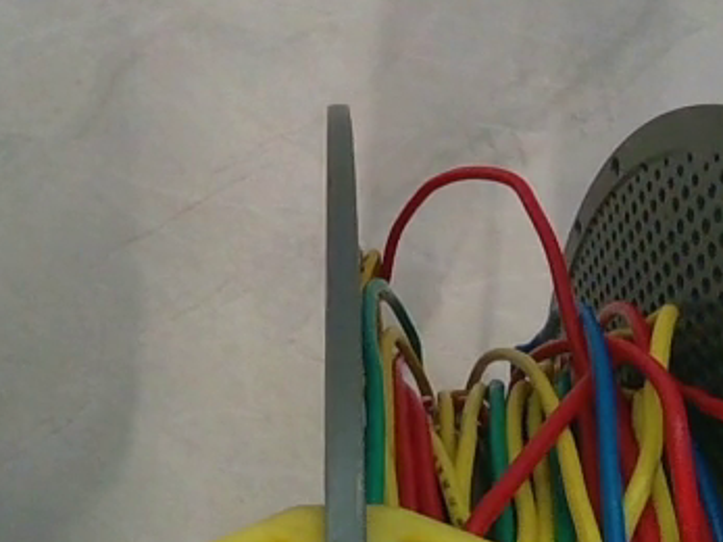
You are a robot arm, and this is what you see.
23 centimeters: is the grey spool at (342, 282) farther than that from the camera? nope
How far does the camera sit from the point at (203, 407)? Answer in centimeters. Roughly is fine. approx. 27 centimeters
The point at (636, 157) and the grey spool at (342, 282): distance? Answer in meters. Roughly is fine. approx. 0.09 meters
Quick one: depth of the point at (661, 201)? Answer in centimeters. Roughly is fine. approx. 16 centimeters
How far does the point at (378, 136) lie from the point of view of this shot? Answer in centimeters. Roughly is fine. approx. 31 centimeters
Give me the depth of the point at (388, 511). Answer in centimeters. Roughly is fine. approx. 9 centimeters
